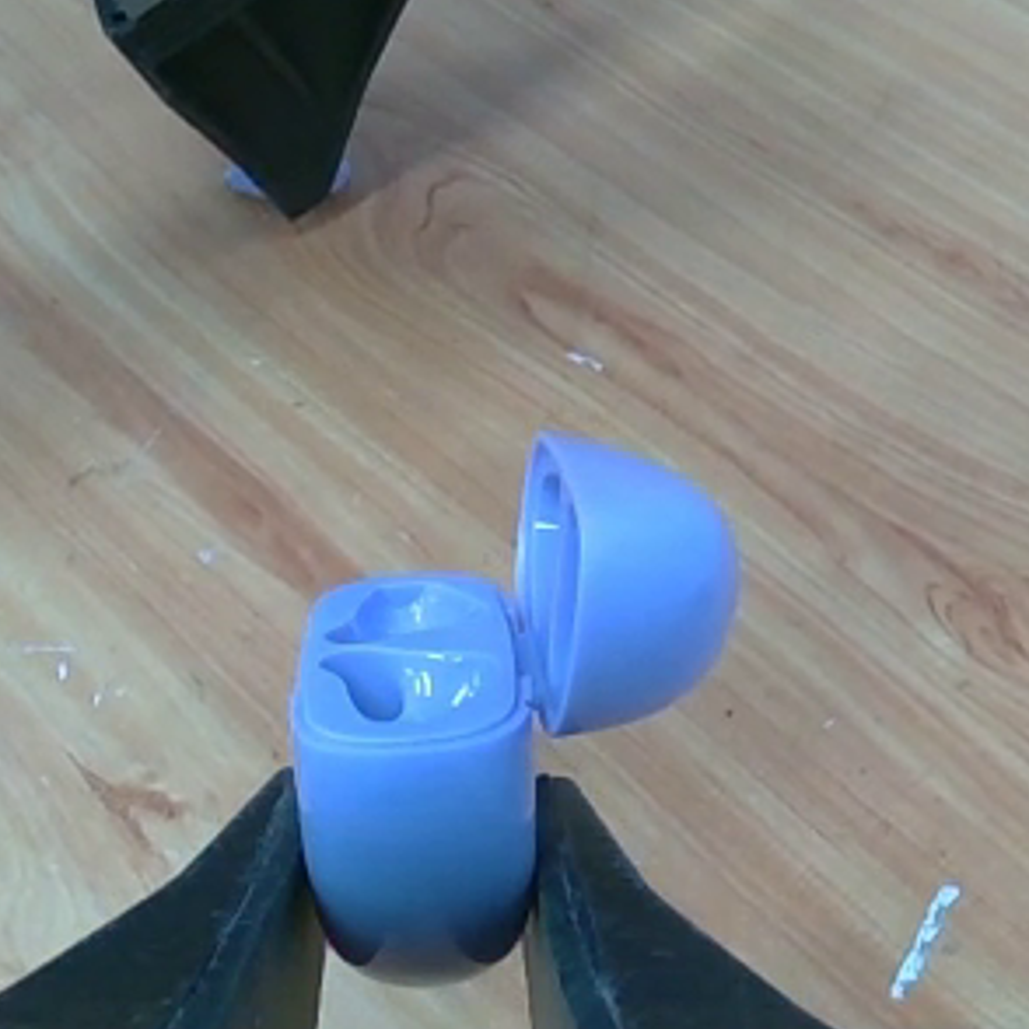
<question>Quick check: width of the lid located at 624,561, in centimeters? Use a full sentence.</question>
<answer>Measured across, the lid located at 624,561 comes to 2.0 cm.</answer>
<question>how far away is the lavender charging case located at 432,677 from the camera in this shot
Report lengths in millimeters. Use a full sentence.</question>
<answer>In camera coordinates, the lavender charging case located at 432,677 has a depth of 116 mm.</answer>
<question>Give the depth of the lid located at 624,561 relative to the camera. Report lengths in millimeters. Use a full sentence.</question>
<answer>The lid located at 624,561 has a depth from the camera of 110 mm.</answer>
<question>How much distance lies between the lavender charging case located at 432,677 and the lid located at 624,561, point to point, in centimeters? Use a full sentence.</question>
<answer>A string stretched from the lavender charging case located at 432,677 to the lid located at 624,561 would measure 2.0 cm.</answer>
